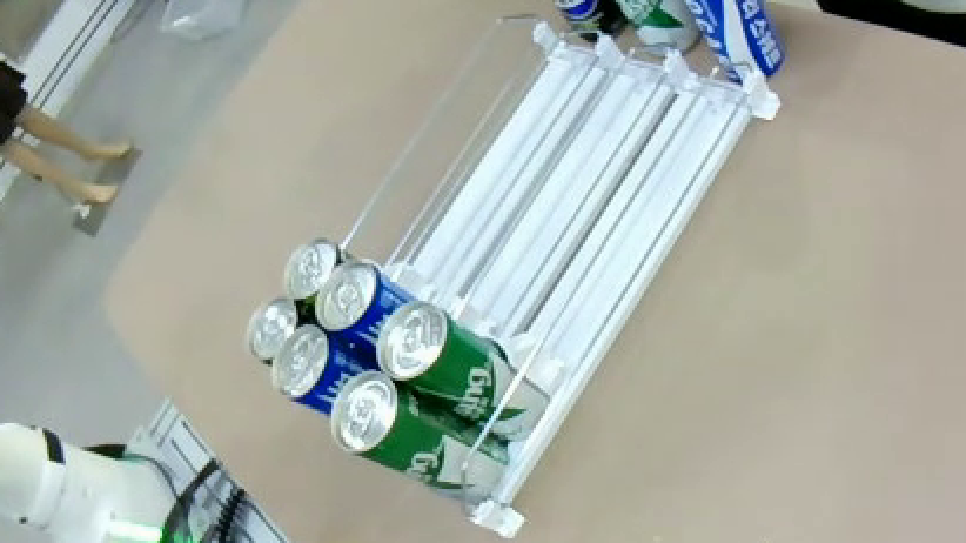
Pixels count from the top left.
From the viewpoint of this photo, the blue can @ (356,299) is 55.6 centimetres away.
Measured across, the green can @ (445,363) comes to 4.8 centimetres.
